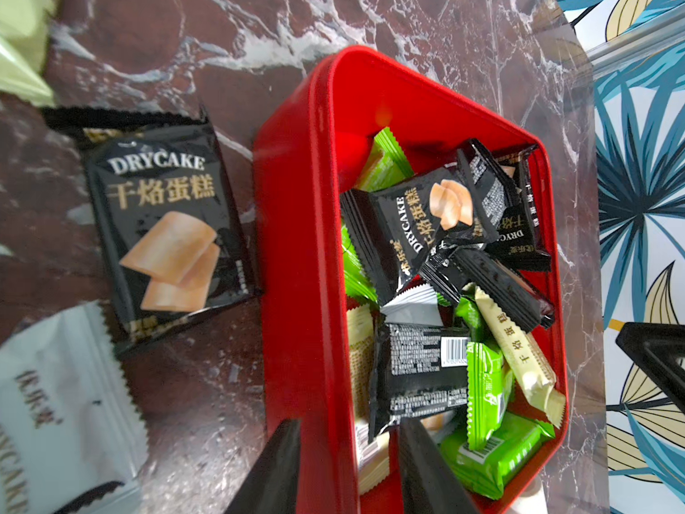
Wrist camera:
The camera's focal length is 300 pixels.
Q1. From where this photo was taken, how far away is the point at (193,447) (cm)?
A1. About 11.8cm.

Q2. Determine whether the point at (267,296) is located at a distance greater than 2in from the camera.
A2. Yes.

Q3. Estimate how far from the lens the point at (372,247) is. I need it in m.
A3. About 0.149m.

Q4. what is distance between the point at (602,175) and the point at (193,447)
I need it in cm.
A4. About 70.4cm.

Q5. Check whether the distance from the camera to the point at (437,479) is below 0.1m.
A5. Yes.

